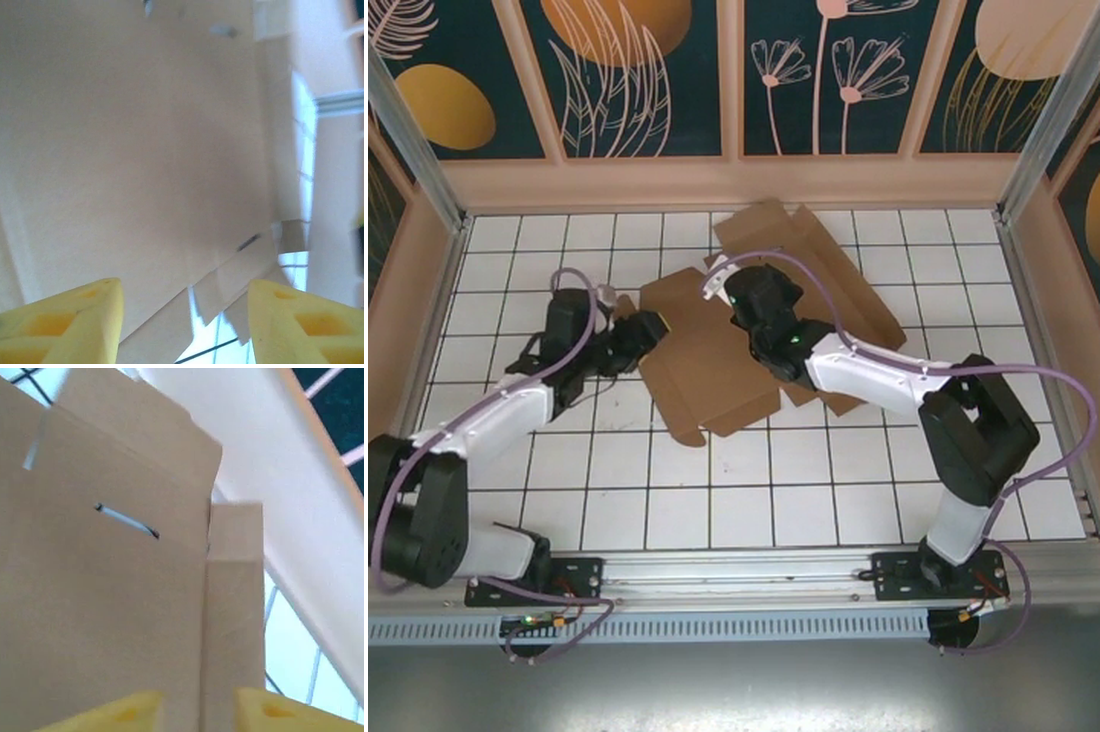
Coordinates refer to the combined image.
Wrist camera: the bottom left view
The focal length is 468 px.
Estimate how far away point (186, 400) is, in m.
0.438
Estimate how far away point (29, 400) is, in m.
0.314
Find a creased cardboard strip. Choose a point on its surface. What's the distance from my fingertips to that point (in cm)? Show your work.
Where the fingertips would meet: pixel (200, 713), depth ≈ 9.3 cm
Creased cardboard strip: pixel (232, 606), depth ≈ 36.6 cm
Ahead = object depth − fingertip depth = 36.6 − 9.3 = 27.3 cm
Right of the fingertips ≈ 3.1 cm
Down from the fingertips ≈ 1.7 cm
Straight-line distance = √(ahead² + right² + down²) = √(27.3² + 3.1² + 1.7²) = 27.5 cm
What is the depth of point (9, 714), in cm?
24.4
